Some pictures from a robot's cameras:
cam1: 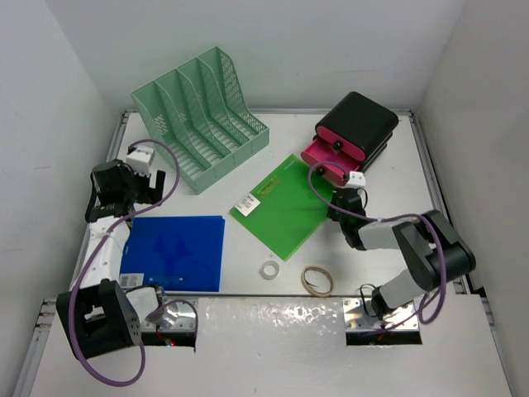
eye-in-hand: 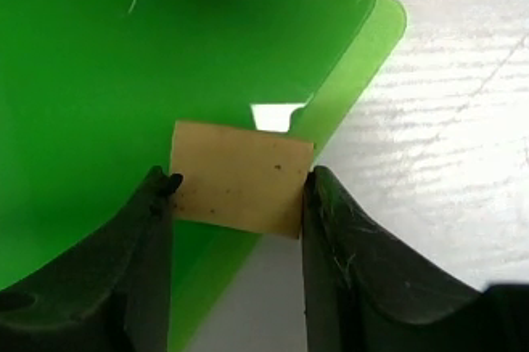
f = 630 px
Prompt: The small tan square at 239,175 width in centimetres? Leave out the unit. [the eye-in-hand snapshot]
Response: 2.9

